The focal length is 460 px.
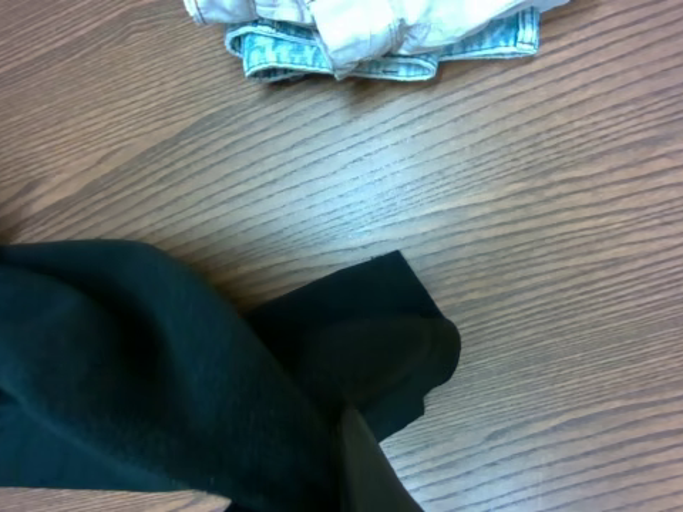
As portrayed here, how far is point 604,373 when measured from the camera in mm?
323

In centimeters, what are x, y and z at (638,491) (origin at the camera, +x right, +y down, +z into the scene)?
(20.3, 16.2, 32.2)

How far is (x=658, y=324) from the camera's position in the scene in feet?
1.04

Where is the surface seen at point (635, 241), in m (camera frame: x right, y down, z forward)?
(0.199, -0.010, 0.318)

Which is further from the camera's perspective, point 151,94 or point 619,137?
point 151,94

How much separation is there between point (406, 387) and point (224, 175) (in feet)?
0.67

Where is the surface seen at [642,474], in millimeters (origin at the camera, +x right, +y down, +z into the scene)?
(206, 150, 322)

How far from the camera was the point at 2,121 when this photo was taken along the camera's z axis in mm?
372

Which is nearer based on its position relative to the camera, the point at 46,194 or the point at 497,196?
the point at 497,196

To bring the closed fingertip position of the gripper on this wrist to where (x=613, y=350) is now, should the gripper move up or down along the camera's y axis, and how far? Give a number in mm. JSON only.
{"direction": "down", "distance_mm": 30}

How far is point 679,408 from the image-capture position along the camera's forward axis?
0.32 meters

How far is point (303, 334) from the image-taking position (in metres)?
0.34

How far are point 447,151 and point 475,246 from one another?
7.1 centimetres

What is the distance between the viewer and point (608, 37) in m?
0.32

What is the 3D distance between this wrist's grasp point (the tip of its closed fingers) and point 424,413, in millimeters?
262

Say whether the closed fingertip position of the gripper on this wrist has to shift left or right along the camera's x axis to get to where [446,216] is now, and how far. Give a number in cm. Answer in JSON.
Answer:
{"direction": "right", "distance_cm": 7.8}

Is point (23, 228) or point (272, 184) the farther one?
point (23, 228)

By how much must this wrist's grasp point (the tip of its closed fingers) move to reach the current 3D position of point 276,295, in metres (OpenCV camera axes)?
(-0.046, -0.005, 0.254)

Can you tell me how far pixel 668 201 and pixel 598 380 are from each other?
13.0cm

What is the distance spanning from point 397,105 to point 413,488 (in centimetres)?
28.0

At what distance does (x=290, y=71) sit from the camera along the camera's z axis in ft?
1.02

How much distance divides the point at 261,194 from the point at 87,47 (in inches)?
7.43

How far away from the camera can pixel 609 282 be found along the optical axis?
12.63 inches

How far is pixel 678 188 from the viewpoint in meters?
0.31

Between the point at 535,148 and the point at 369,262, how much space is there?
5.51 inches
